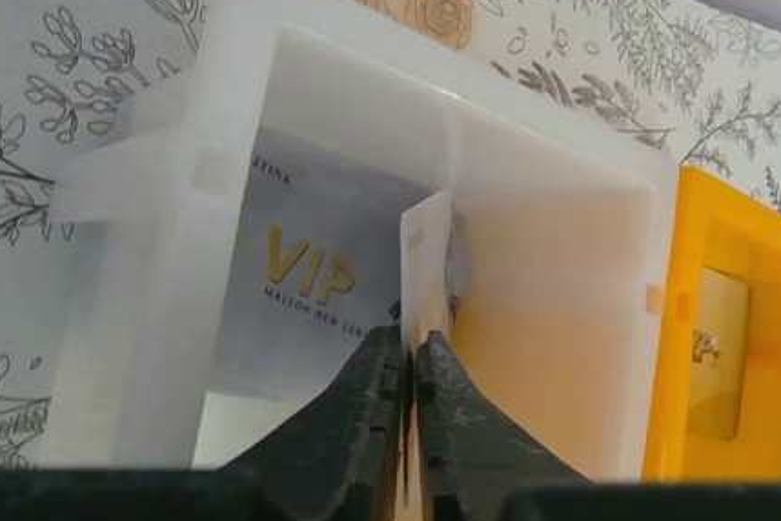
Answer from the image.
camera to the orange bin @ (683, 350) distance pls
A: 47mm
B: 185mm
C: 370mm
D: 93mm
B: 185mm

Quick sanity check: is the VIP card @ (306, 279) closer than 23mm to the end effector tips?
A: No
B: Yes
A: No

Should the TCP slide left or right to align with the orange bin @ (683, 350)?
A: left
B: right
B: right

